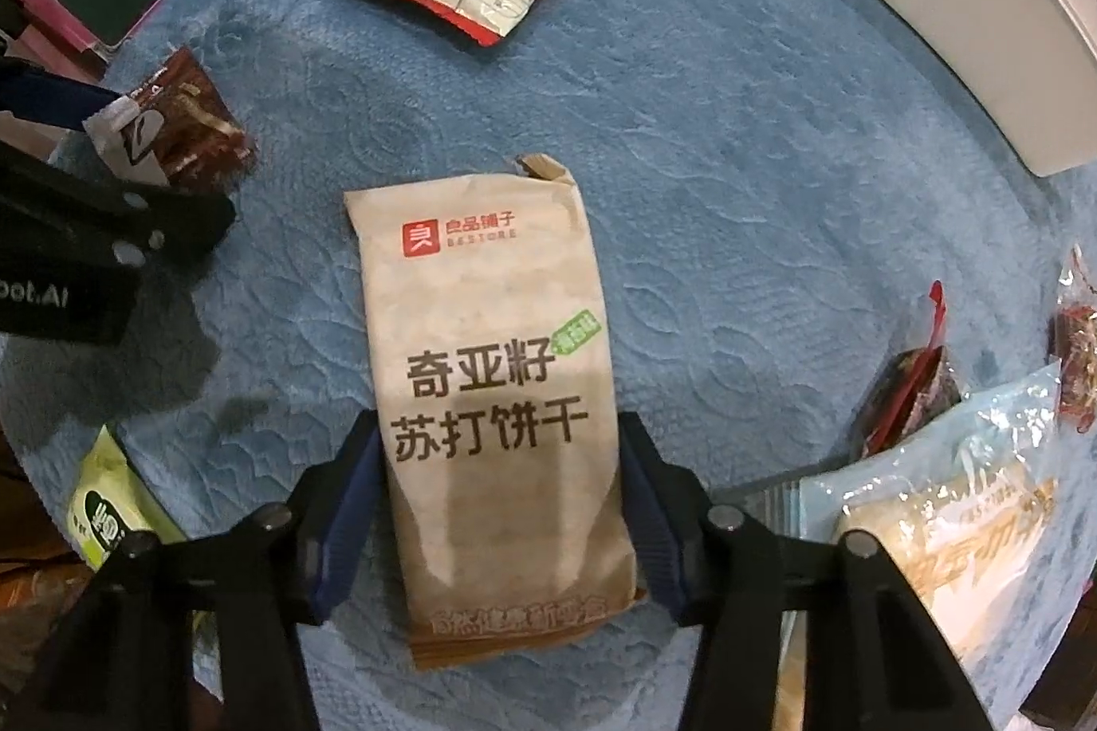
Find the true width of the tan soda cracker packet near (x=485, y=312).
5.4 cm.

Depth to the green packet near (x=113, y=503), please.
10.6 cm.

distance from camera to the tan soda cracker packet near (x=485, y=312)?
11.4 cm.

